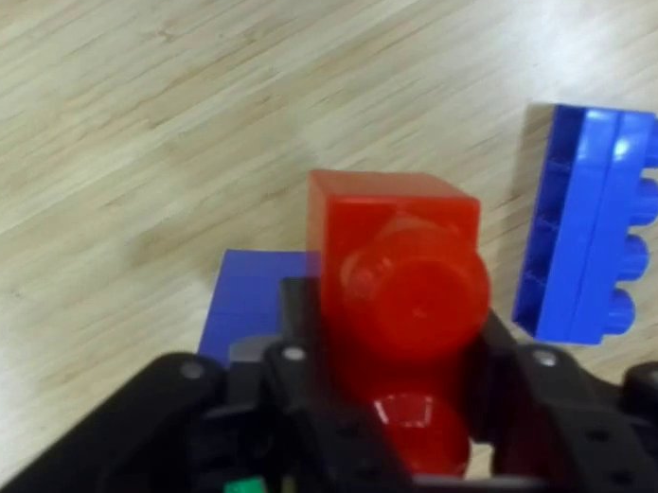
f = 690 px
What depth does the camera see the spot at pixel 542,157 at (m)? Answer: 0.40 m
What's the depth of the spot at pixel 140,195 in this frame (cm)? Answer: 36 cm
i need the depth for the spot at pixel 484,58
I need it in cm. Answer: 38 cm
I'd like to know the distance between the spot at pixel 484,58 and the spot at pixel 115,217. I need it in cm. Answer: 21 cm
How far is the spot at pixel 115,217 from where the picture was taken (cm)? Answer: 36 cm
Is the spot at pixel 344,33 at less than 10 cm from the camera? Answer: no
